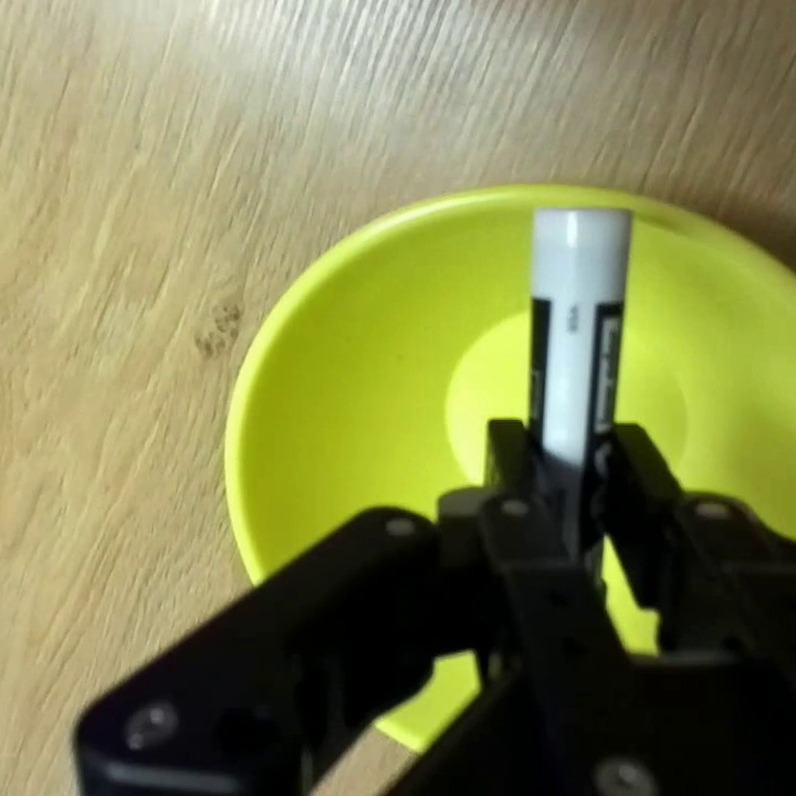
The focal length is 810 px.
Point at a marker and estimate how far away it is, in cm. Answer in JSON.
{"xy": [582, 233], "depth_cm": 14.3}
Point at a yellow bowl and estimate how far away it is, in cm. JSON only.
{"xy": [385, 360], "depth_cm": 25.6}
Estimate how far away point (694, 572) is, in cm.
11.6
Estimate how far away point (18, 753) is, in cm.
43.2
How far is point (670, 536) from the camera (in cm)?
12.8
